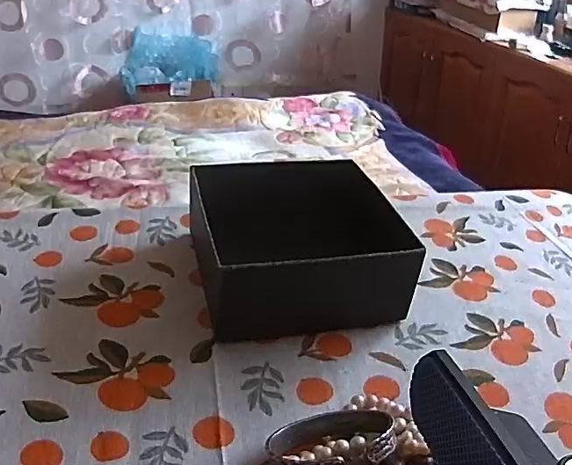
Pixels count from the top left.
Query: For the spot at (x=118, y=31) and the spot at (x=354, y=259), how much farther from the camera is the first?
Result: 1.67 m
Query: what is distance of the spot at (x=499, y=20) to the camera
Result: 1.69 m
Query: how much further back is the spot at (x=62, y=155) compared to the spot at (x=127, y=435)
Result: 0.97 m
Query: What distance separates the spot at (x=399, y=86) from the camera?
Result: 2.33 m
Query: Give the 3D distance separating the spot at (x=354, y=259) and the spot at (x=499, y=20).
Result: 1.72 m
